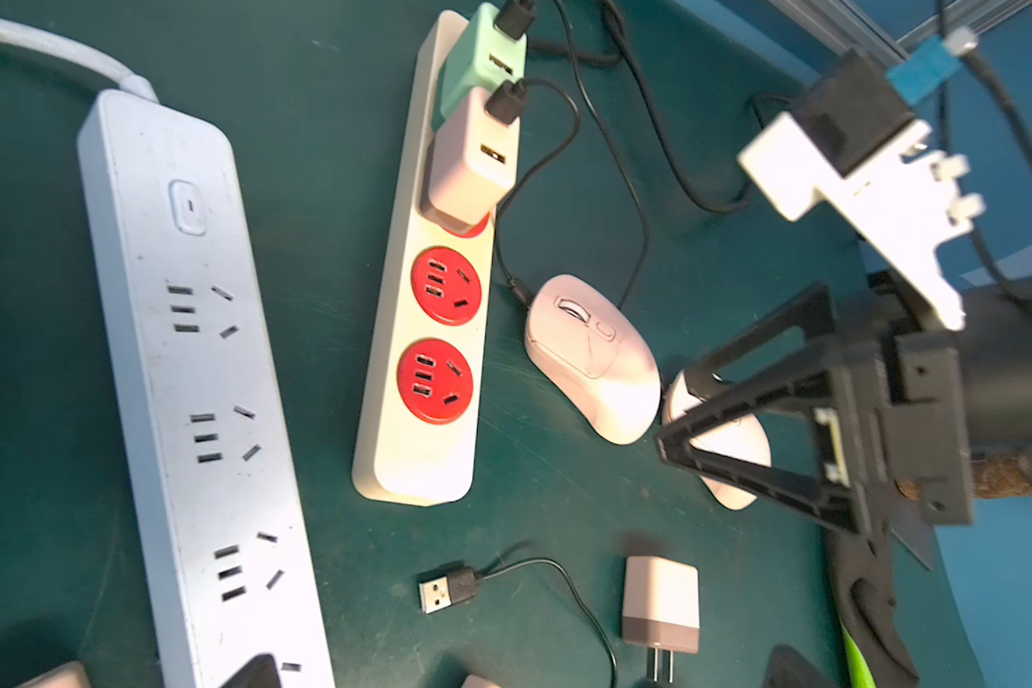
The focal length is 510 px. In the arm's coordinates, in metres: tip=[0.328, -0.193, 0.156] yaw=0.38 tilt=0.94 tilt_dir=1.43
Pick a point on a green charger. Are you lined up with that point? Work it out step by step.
Green charger: at (482, 61)
Spot straight below the gripper: (324, 595)
Gap right in the image ≈ 0.020 m
Gap up in the image ≈ 0.198 m
Image right, in the arm's axes = (cos(yaw), sin(yaw)) = (cos(0.38), sin(0.38)) = (0.929, 0.371)
Image up, in the arm's axes = (-sin(yaw), cos(yaw)) = (-0.371, 0.929)
Move = gap right × image right + gap up × image up = 0.020 × (0.929, 0.371) + 0.198 × (-0.371, 0.929) = (-0.055, 0.191) m
Target = tip + move = (0.328, -0.193) + (-0.055, 0.191) = (0.273, -0.002) m
Distance to move = √((-0.055)² + 0.191²) = 0.199 m
Lined up (within 0.02 m)? 0.199 ≥ 0.02, so no
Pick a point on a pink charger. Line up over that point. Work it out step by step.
Pink charger: at (464, 168)
Spot straight below the gripper: (324, 595)
Gap right in the image ≈ 0.018 m
Gap up in the image ≈ 0.152 m
Image right, in the arm's axes = (cos(yaw), sin(yaw)) = (cos(0.38), sin(0.38)) = (0.929, 0.371)
Image up, in the arm's axes = (-sin(yaw), cos(yaw)) = (-0.371, 0.929)
Move = gap right × image right + gap up × image up = 0.018 × (0.929, 0.371) + 0.152 × (-0.371, 0.929) = (-0.040, 0.148) m
Target = tip + move = (0.328, -0.193) + (-0.040, 0.148) = (0.288, -0.045) m
Distance to move = √((-0.040)² + 0.148²) = 0.153 m
Lined up before the move (within 0.02 m)? 0.153 ≥ 0.02, so no
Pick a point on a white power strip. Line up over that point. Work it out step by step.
White power strip: at (197, 388)
Spot straight below the gripper: (324, 595)
Gap right in the image ≈ -0.057 m
Gap up in the image ≈ 0.065 m
Image right, in the arm's axes = (cos(yaw), sin(yaw)) = (cos(0.38), sin(0.38)) = (0.929, 0.371)
Image up, in the arm's axes = (-sin(yaw), cos(yaw)) = (-0.371, 0.929)
Move = gap right × image right + gap up × image up = -0.057 × (0.929, 0.371) + 0.065 × (-0.371, 0.929) = (-0.077, 0.039) m
Target = tip + move = (0.328, -0.193) + (-0.077, 0.039) = (0.251, -0.154) m
Distance to move = √((-0.077)² + 0.039²) = 0.086 m
Lined up before the move (within 0.02 m)? 0.086 ≥ 0.02, so no
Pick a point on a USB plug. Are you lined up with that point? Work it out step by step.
USB plug: at (446, 588)
Spot straight below the gripper: (324, 595)
Gap right in the image ≈ 0.053 m
Gap up in the image ≈ 0.001 m
Image right, in the arm's axes = (cos(yaw), sin(yaw)) = (cos(0.38), sin(0.38)) = (0.929, 0.371)
Image up, in the arm's axes = (-sin(yaw), cos(yaw)) = (-0.371, 0.929)
Move = gap right × image right + gap up × image up = 0.053 × (0.929, 0.371) + 0.001 × (-0.371, 0.929) = (0.049, 0.021) m
Target = tip + move = (0.328, -0.193) + (0.049, 0.021) = (0.377, -0.172) m
Distance to move = √(0.049² + 0.021²) = 0.053 m
Lined up (within 0.02 m)? 0.053 ≥ 0.02, so no
